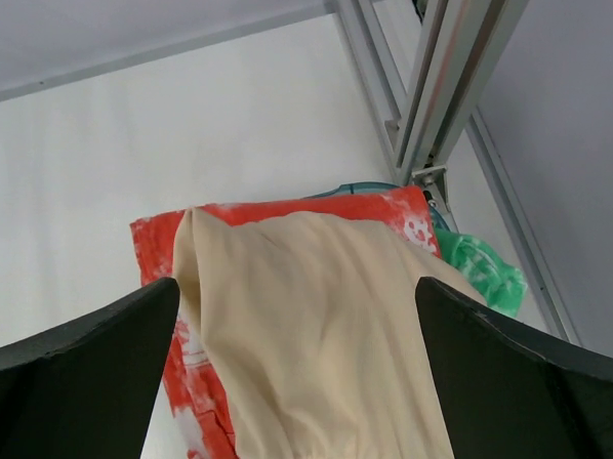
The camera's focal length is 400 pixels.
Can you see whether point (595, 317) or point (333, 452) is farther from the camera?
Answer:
I'd go with point (595, 317).
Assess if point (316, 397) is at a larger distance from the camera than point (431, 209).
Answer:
No.
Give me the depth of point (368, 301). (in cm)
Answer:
The camera is 26.3 centimeters from point (368, 301).
